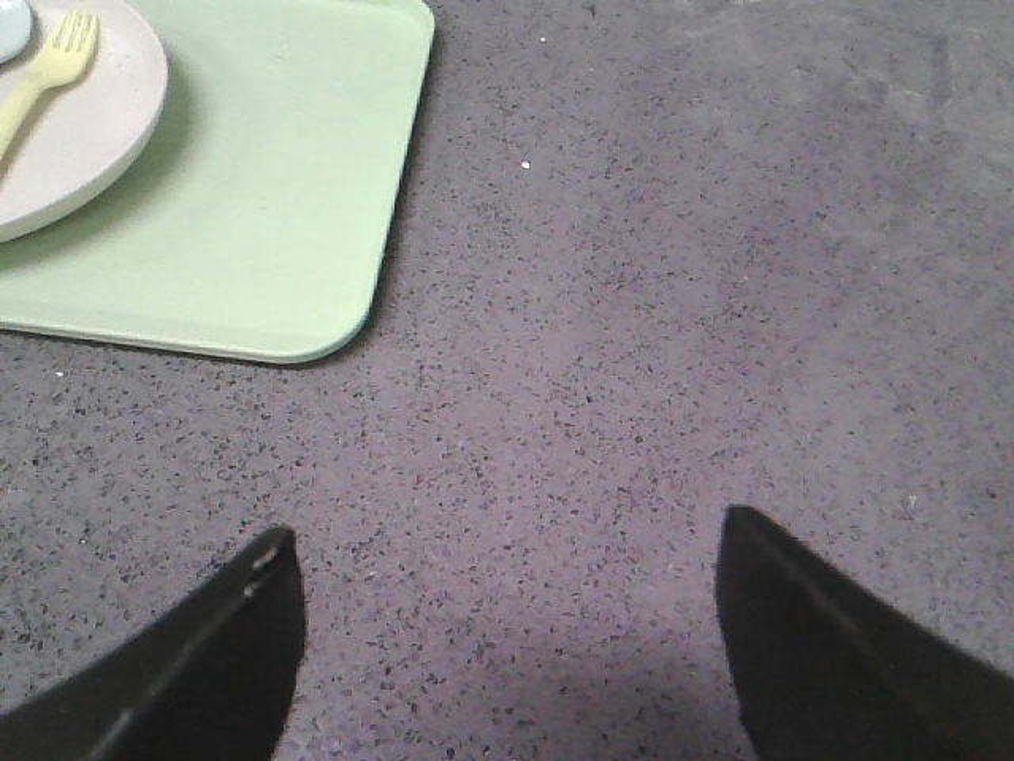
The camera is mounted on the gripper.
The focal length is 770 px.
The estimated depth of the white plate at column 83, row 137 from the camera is 15.1 inches.
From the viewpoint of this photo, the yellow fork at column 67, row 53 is 16.3 inches away.
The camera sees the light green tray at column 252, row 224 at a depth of 14.2 inches.
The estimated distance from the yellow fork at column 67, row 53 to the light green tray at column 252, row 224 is 6.3 inches.
